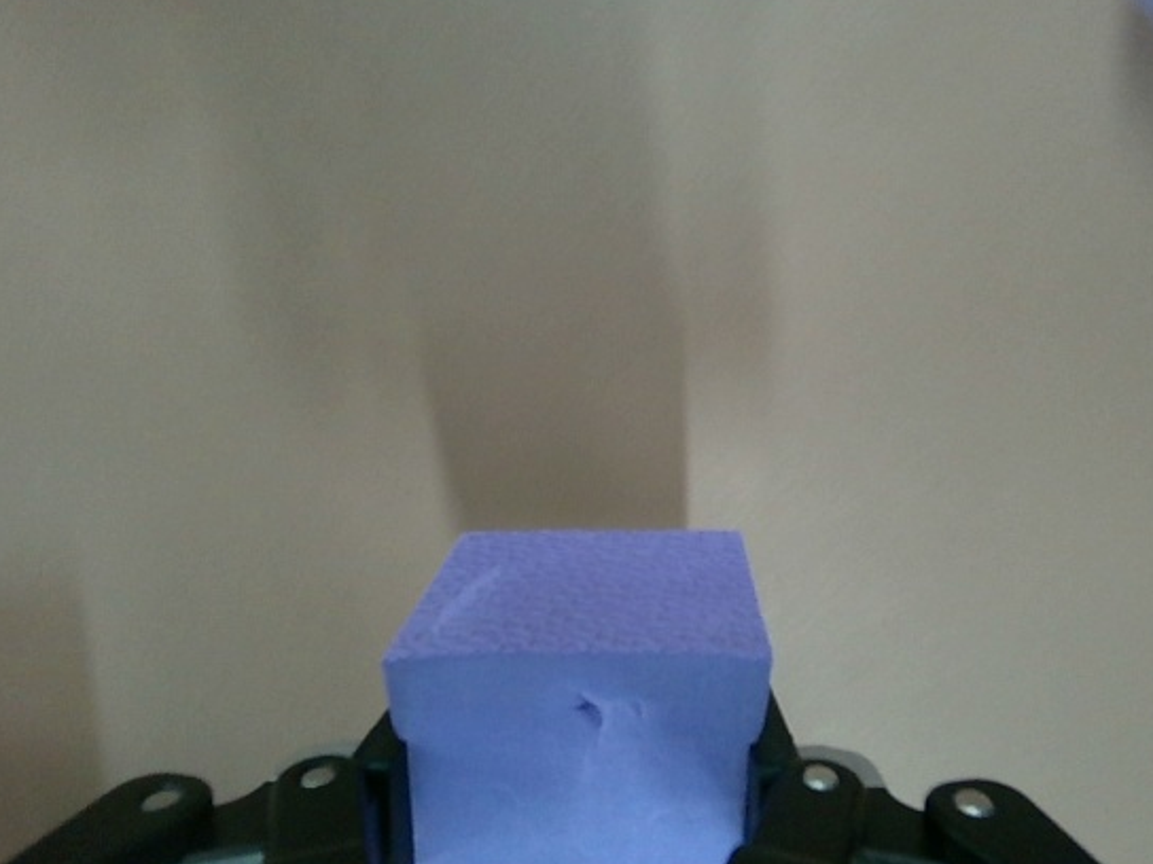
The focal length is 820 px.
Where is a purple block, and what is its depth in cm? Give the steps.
Location: (577, 676)
Opposite edges: (397, 726), (759, 726)
Size in the image = 759 - 397 = 362 px
True size ≈ 5.6 cm
Depth = focal length * true size / size in the image = 820 * 5.6 / 362 = 12.7 cm
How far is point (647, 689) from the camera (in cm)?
12.2
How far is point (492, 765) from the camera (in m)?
0.12
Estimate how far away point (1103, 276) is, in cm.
22.4
